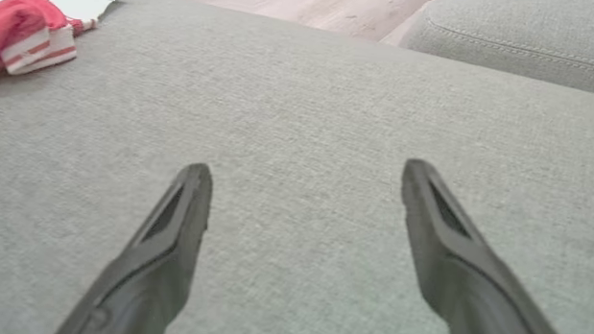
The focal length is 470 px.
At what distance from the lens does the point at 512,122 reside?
0.270m

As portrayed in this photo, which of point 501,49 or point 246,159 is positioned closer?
point 246,159

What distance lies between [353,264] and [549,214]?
9.2 centimetres

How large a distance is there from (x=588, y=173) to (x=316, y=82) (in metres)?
0.163

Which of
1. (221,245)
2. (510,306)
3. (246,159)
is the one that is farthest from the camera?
(246,159)

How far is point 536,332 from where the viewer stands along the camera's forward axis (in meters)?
0.068

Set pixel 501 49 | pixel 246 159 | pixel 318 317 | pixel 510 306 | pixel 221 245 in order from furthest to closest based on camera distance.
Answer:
pixel 501 49 > pixel 246 159 > pixel 221 245 > pixel 318 317 > pixel 510 306

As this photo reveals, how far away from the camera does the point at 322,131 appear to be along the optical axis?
0.846ft

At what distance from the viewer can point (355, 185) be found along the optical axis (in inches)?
8.71

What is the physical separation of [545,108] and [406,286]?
18.0 cm

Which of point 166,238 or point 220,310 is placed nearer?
point 166,238

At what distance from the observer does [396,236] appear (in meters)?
0.196

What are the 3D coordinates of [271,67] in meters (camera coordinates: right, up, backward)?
(-0.018, 0.069, -0.324)

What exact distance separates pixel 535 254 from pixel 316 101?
5.78 inches

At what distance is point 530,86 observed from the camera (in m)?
0.329

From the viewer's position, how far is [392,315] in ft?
0.552

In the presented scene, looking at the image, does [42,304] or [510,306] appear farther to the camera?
[42,304]

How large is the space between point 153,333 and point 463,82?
296mm

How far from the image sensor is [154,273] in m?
0.078

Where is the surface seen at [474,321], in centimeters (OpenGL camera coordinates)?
(2.6, -2.3, -7.1)

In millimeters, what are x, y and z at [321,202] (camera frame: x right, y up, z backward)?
(11, -15, -212)

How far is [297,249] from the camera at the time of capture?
192 millimetres

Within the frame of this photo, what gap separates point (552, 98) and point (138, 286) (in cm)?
31.0
